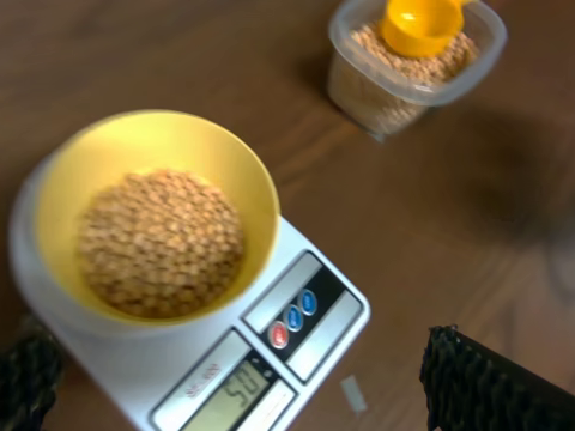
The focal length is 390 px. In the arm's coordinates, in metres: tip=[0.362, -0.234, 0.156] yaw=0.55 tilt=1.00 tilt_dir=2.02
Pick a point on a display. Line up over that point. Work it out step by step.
Display: pixel (236, 395)
Where the gripper would land: (204, 402)
Gap right in the image ~ 0.018 m
Gap up in the image ~ 0.004 m
Image right, in the arm's axes = (cos(yaw), sin(yaw)) = (cos(0.55), sin(0.55)) = (0.853, 0.523)
Image up, in the arm's axes = (-sin(yaw), cos(yaw)) = (-0.523, 0.853)
Move = gap right * image right + gap up * image up = 0.018 * (0.853, 0.523) + 0.004 * (-0.523, 0.853) = (0.013, 0.013) m
Target = tip + move = (0.362, -0.234) + (0.013, 0.013) = (0.375, -0.221) m
Distance to move = sqrt(0.013**2 + 0.013**2) = 0.018 m
Lined up already (within 0.02 m)? 0.018 < 0.02, so yes
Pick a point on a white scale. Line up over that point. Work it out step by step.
White scale: pixel (228, 371)
Where the gripper would land: (204, 402)
Gap right in the image ~ 0.012 m
Gap up in the image ~ 0.016 m
Image right, in the arm's axes = (cos(yaw), sin(yaw)) = (cos(0.55), sin(0.55)) = (0.853, 0.523)
Image up, in the arm's axes = (-sin(yaw), cos(yaw)) = (-0.523, 0.853)
Move = gap right * image right + gap up * image up = 0.012 * (0.853, 0.523) + 0.016 * (-0.523, 0.853) = (0.002, 0.020) m
Target = tip + move = (0.362, -0.234) + (0.002, 0.020) = (0.364, -0.214) m
Distance to move = sqrt(0.002**2 + 0.020**2) = 0.02010 m
Lined up already (within 0.02 m)? 0.02010 >= 0.02, so no
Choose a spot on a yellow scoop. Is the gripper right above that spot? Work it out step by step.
Yellow scoop: pixel (423, 23)
Where the gripper would land: (204, 402)
Gap right in the image ~ 0.175 m
Gap up in the image ~ 0.307 m
Image right, in the arm's axes = (cos(yaw), sin(yaw)) = (cos(0.55), sin(0.55)) = (0.853, 0.523)
Image up, in the arm's axes = (-sin(yaw), cos(yaw)) = (-0.523, 0.853)
Move = gap right * image right + gap up * image up = 0.175 * (0.853, 0.523) + 0.307 * (-0.523, 0.853) = (-0.011, 0.353) m
Target = tip + move = (0.362, -0.234) + (-0.011, 0.353) = (0.351, 0.119) m
Distance to move = sqrt((-0.011)**2 + 0.353**2) = 0.353 m
Lined up (within 0.02 m)? 0.353 >= 0.02, so no
